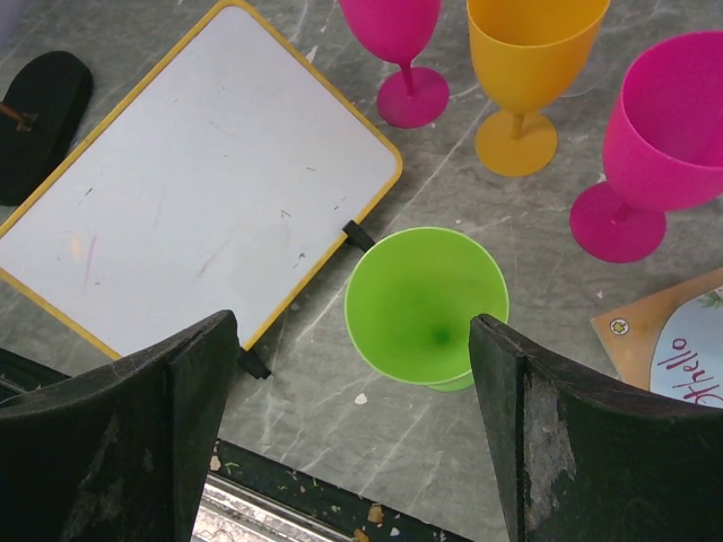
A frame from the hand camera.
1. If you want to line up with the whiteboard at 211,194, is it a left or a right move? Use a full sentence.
The whiteboard at 211,194 is positioned to the gripper's left.
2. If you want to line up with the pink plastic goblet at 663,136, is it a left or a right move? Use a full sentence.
The pink plastic goblet at 663,136 is positioned to the gripper's right.
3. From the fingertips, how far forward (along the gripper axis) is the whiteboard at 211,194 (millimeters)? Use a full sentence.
The fingertips would draw even with the whiteboard at 211,194 after a forward move of 204 millimeters.
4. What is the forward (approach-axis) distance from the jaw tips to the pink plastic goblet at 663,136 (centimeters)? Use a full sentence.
Along where the gripper points, the separation between its tips and the pink plastic goblet at 663,136 is 17.0 centimeters.
